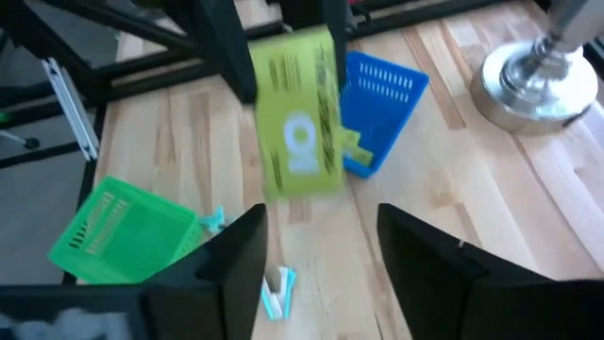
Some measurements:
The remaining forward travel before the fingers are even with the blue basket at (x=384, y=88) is 13.5 in.
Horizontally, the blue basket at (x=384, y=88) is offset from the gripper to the right.
